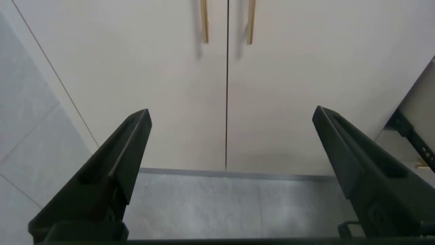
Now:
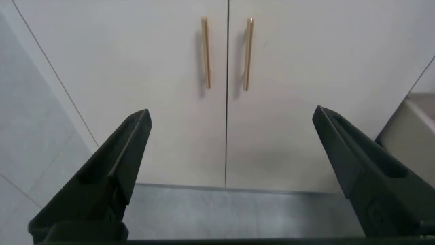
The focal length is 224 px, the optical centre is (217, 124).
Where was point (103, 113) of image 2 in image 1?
[88, 79]
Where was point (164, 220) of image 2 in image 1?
[158, 208]
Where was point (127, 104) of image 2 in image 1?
[114, 68]
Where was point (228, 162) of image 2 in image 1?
[228, 140]
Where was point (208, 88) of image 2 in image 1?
[206, 45]
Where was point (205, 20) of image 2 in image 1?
out of view
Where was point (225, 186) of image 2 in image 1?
[225, 169]
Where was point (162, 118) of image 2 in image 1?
[154, 85]
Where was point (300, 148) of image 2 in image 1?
[308, 123]
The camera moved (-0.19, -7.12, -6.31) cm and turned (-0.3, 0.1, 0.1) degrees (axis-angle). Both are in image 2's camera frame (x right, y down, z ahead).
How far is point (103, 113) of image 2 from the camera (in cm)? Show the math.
Match in image 1: (88, 79)
Lens distortion: small
Corrected for the turn = (88, 79) rotated by (0.3, -0.1, -0.1) degrees = (87, 78)
Parallax in y = 78 - 113 = -35 px
Pixels from centre = 78 - 124 = -46 px
Depth = (focal length * move down - pixels from centre * move ahead) / parallax = (224 * (-7.12) - (-46) * (-6.31)) / (-35) = (-1594.88 - 290.26) / (-35) = -1885.14 / (-35) = 53.9 cm
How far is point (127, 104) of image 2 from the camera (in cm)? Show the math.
Match in image 1: (114, 68)
Lens distortion: small
Corrected for the turn = (114, 68) rotated by (0.3, -0.1, -0.1) degrees = (113, 67)
Parallax in y = 67 - 104 = -37 px
Pixels from centre = 67 - 124 = -57 px
Depth = (focal length * move down - pixels from centre * move ahead) / parallax = (224 * (-7.12) - (-57) * (-6.31)) / (-37) = (-1594.88 - 359.67) / (-37) = -1954.55 / (-37) = 52.8 cm
